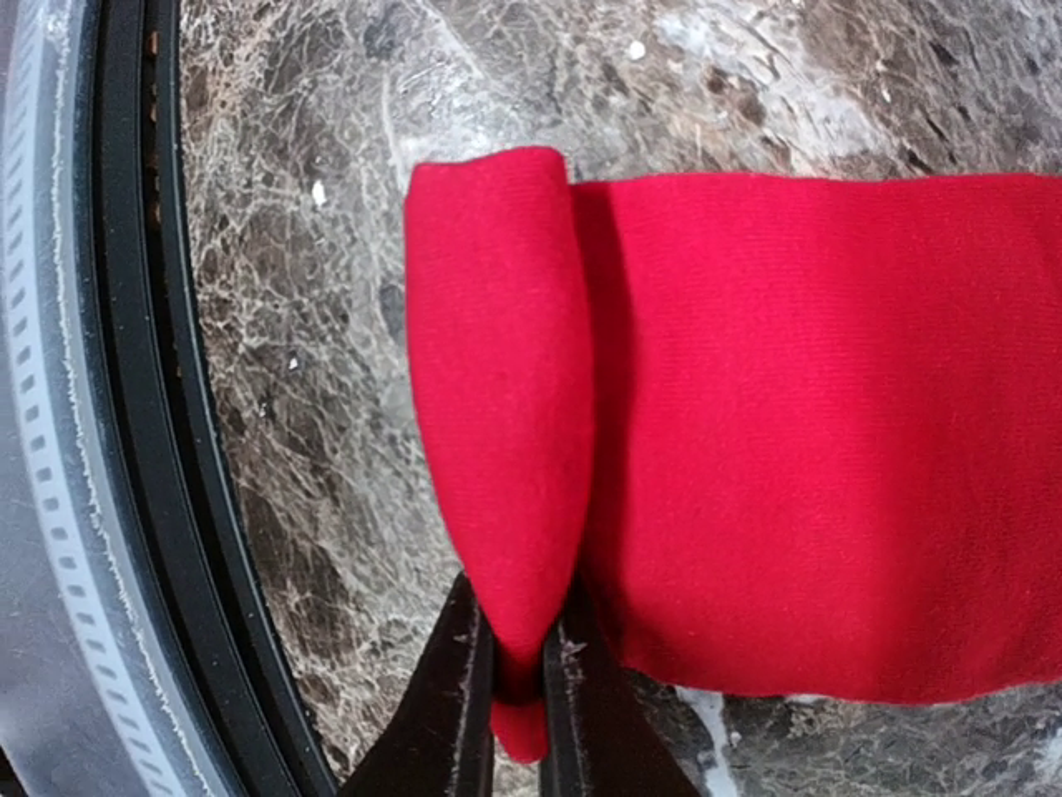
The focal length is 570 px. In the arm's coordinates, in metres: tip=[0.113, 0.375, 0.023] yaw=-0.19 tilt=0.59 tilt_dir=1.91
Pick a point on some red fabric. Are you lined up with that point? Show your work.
Red fabric: pixel (765, 399)
Spot straight below the gripper: (522, 602)
Offset right in the picture ~ 0.033 m
Offset up in the picture ~ 0.031 m
Picture right, in the arm's axes = (cos(yaw), sin(yaw)) = (cos(-0.19), sin(-0.19)) = (0.982, -0.189)
Picture up, in the arm's axes = (-sin(yaw), cos(yaw)) = (0.189, 0.982)
Move = offset right * picture right + offset up * picture up = 0.033 * (0.982, -0.189) + 0.031 * (0.189, 0.982) = (0.038, 0.024) m
New position = tip + move = (0.113, 0.375) + (0.038, 0.024) = (0.151, 0.399) m
Distance to move = sqrt(0.038**2 + 0.024**2) = 0.045 m
Lined up (within 0.02 m)? 0.045 >= 0.02, so no
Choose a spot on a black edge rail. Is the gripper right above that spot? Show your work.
Black edge rail: pixel (189, 547)
Spot straight below the gripper: (522, 602)
Offset right in the picture ~ -0.096 m
Offset up in the picture ~ -0.013 m (measured in the arm's xy plane; from this camera angle, the point appears above the landing spot)
Picture right, in the arm's axes = (cos(yaw), sin(yaw)) = (cos(-0.19), sin(-0.19)) = (0.982, -0.189)
Picture up, in the arm's axes = (-sin(yaw), cos(yaw)) = (0.189, 0.982)
Move = offset right * picture right + offset up * picture up = -0.096 * (0.982, -0.189) + (-0.013) * (0.189, 0.982) = (-0.097, 0.005) m
New position = tip + move = (0.113, 0.375) + (-0.097, 0.005) = (0.016, 0.380) m
Distance to move = sqrt((-0.097)**2 + 0.005**2) = 0.097 m
Lined up (within 0.02 m)? 0.097 >= 0.02, so no
